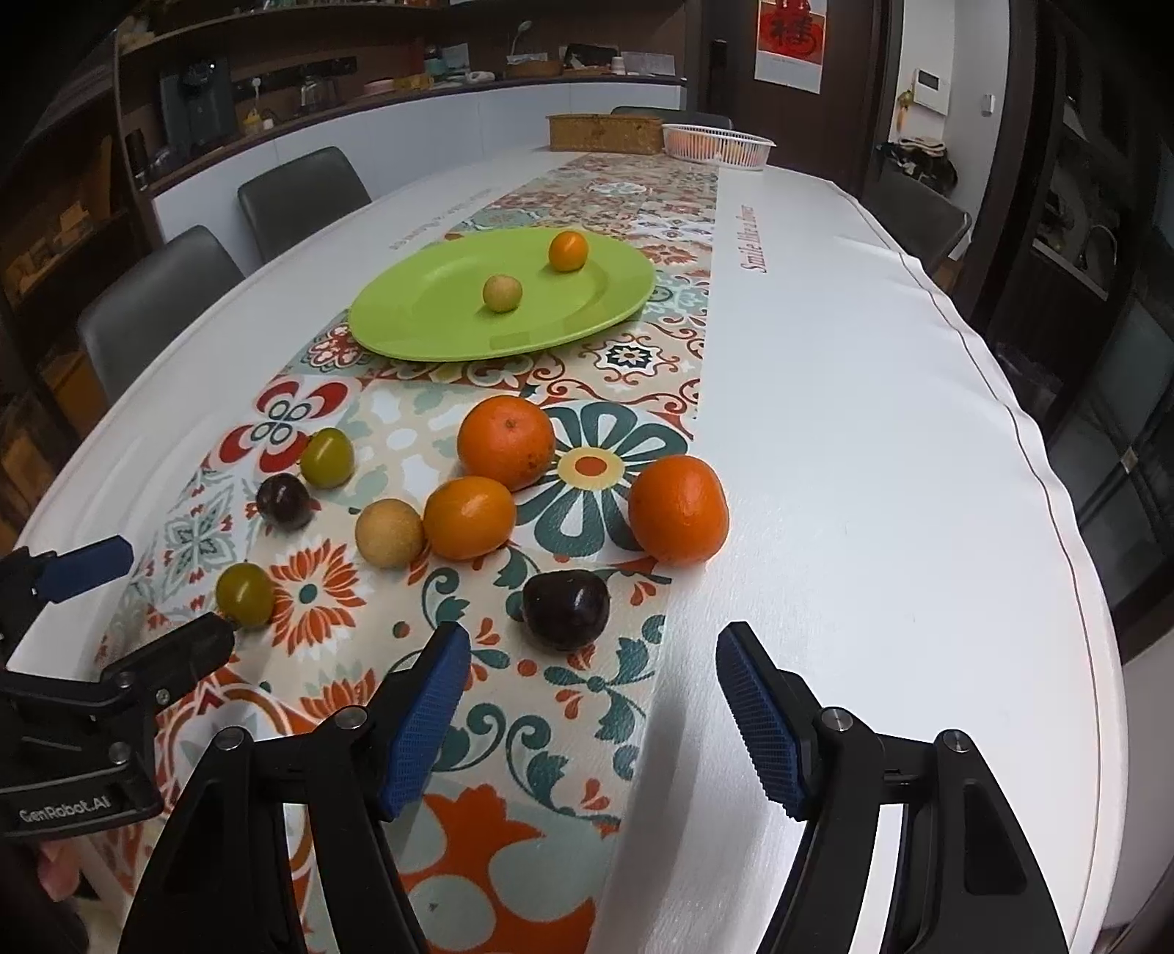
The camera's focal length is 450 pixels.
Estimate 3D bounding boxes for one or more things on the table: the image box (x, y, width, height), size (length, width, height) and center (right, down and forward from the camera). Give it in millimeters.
1. dark cherry: [522, 569, 88, 83]; [27, 23, 22]; [-7, 45, 143] mm

